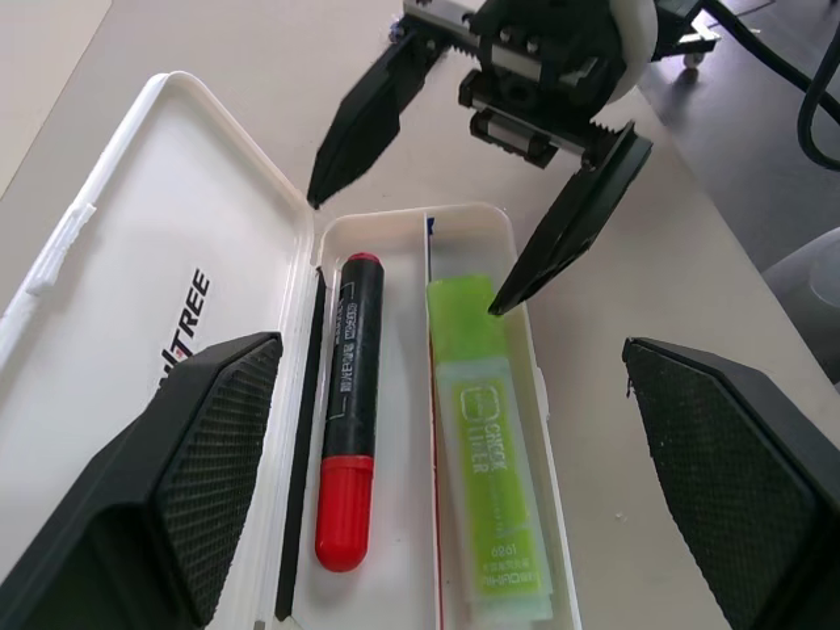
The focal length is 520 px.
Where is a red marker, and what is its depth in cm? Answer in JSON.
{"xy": [348, 421], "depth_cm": 18.1}
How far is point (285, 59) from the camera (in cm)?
36.4
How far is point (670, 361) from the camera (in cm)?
8.6
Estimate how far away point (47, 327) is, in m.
0.12
